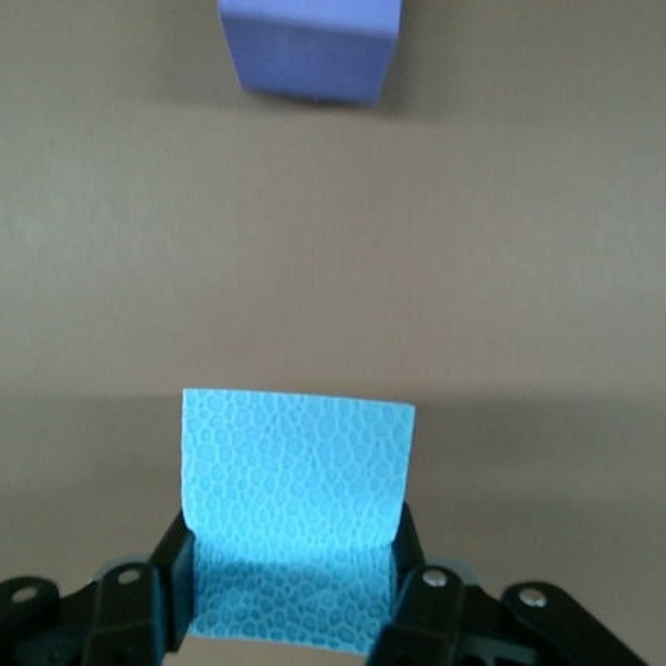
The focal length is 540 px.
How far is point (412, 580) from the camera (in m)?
0.113
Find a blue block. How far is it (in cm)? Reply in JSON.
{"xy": [297, 521], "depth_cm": 14.2}
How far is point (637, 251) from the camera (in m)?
0.250
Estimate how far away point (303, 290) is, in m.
0.239
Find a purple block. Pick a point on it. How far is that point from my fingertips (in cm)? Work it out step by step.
Where the fingertips would meet: at (299, 530), depth ≈ 16.4 cm
Purple block: at (311, 49), depth ≈ 18.6 cm
Ahead = object depth - fingertip depth = 18.6 - 16.4 = 2.2 cm
Right of the fingertips ≈ 0.3 cm
Down from the fingertips ≈ -15.9 cm
Distance = sqrt(ahead^2 + right^2 + down^2) = sqrt(2.2^2 + 0.3^2 + (-15.9)^2) = 16.1 cm
